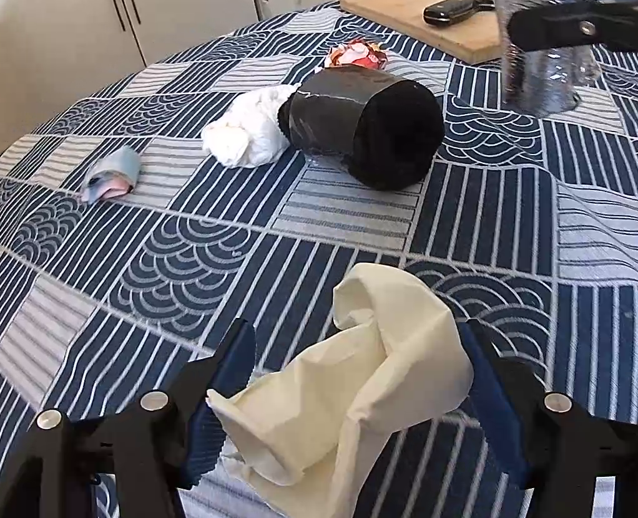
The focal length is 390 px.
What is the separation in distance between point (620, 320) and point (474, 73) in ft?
0.786

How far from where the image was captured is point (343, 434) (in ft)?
0.255

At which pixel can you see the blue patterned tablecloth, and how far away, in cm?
(293, 235), 20.1 cm

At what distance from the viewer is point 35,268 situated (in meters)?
0.223

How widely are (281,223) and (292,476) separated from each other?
0.489 ft

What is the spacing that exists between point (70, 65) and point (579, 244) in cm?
156.7

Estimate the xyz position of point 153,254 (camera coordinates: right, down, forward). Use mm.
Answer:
(-97, -2, 211)

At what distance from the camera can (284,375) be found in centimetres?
8.7

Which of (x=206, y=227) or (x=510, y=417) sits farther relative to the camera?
(x=206, y=227)

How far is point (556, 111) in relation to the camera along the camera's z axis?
147mm

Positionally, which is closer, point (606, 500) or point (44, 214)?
point (606, 500)

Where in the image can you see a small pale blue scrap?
[107, 177]

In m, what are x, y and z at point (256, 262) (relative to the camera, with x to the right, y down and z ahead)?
(-0.032, 0.002, 0.194)

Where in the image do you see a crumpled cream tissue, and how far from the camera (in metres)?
(356, 398), 0.082 metres

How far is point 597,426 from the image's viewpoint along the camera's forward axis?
0.060 metres

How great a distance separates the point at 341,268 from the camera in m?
0.183

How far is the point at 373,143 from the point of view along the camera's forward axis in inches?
6.78

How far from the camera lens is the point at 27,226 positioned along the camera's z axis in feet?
0.837

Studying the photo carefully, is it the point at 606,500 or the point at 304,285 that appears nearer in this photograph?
the point at 606,500

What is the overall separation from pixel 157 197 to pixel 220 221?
2.42 inches
